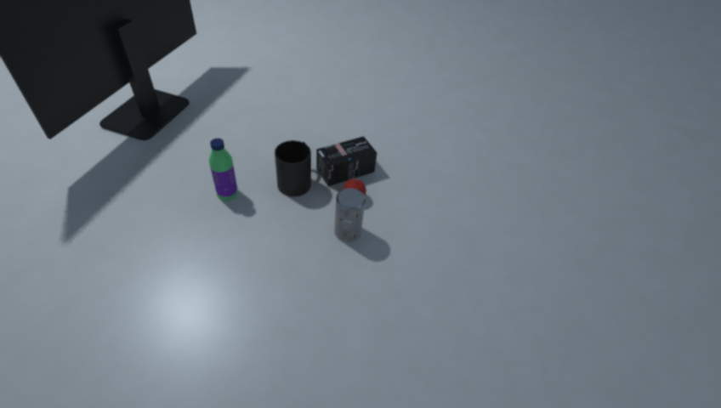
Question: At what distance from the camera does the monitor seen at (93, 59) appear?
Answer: The depth of the monitor seen at (93, 59) is 105.0 cm.

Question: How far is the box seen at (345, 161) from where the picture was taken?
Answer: From the lens, the box seen at (345, 161) is about 110.9 cm away.

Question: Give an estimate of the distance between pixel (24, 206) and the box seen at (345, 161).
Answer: Pixel (24, 206) and the box seen at (345, 161) sit about 77.3 cm from each other.

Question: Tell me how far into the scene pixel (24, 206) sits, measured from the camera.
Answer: From the viewpoint of this photo, pixel (24, 206) is 101.7 cm away.

